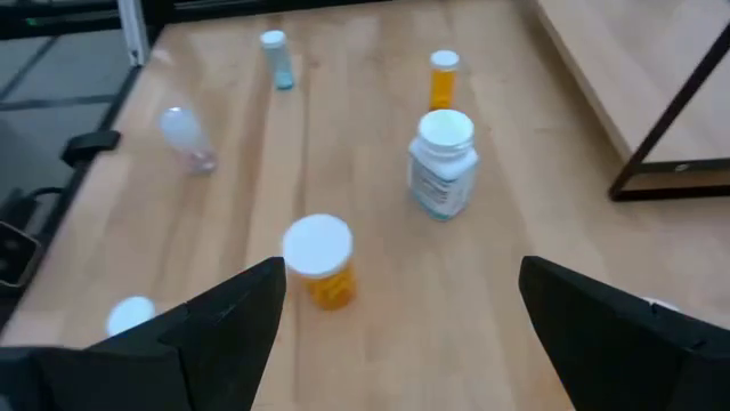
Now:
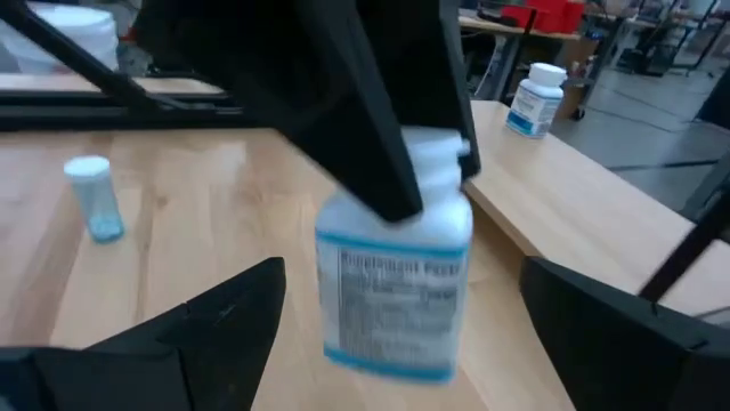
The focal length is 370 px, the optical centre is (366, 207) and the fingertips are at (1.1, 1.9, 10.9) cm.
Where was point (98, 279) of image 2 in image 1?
[282, 112]
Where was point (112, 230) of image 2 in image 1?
[287, 82]
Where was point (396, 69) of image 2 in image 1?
out of view
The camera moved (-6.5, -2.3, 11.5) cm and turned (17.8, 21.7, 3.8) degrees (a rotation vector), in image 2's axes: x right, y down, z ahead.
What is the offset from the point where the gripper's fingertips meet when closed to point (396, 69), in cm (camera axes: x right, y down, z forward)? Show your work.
Same point in image 1: out of view, so can't triangulate
Depth by eye ≈ 13.0 cm
Right of the camera = (x − centre x) × depth / focal length = (396 − 366) × 13.0 / 370 = 1.1 cm
Down from the camera = (y − centre y) × depth / focal length = (69 − 207) × 13.0 / 370 = -4.8 cm
Offset = (right, down, depth) − fingertips = (1.1, -4.8, 13.0) − (1.1, 1.9, 10.9) = (0.0, -6.7, 2.1) cm
Between the fingers? no
